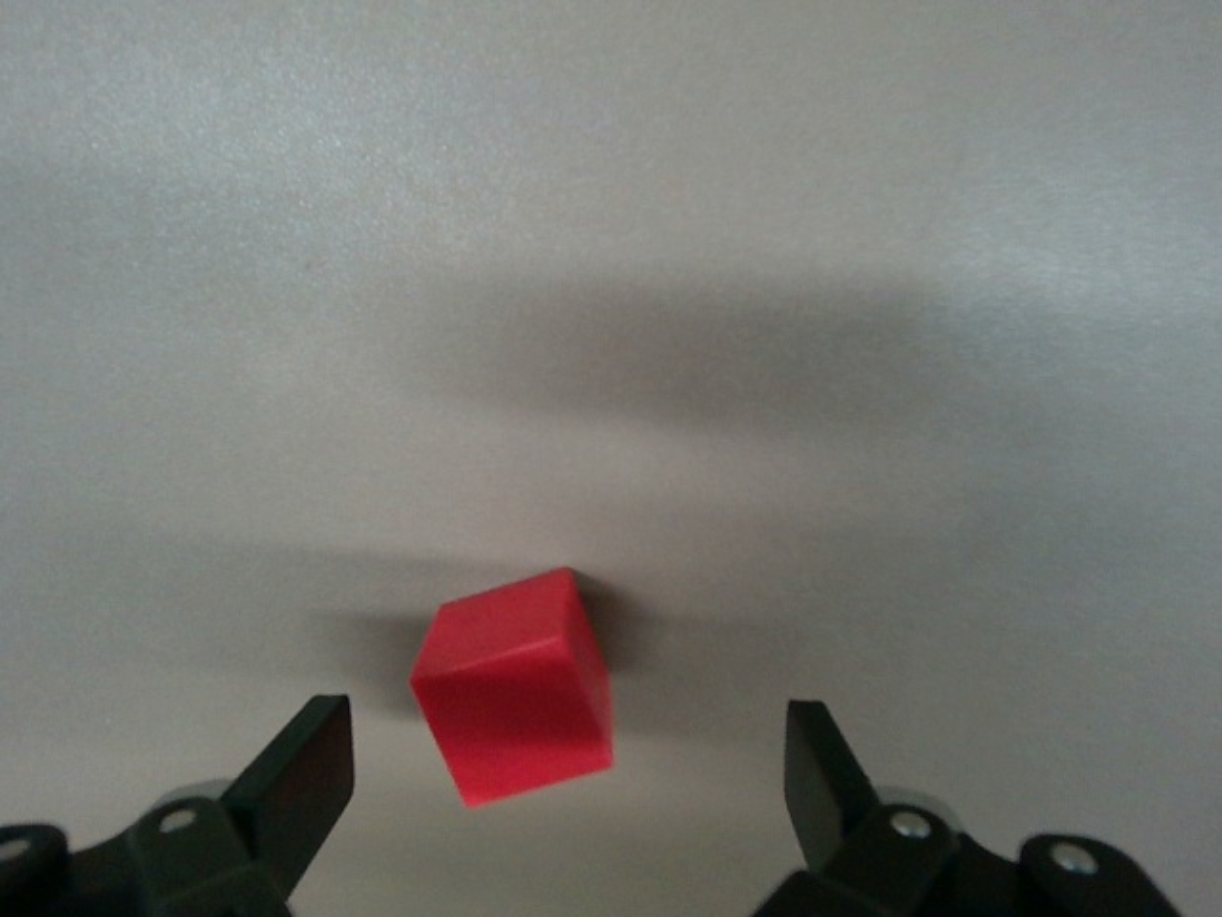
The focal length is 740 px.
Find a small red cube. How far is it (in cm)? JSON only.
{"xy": [512, 690], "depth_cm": 15.4}
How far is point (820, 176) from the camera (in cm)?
16.5
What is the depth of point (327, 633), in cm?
19.2
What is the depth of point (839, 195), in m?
0.166
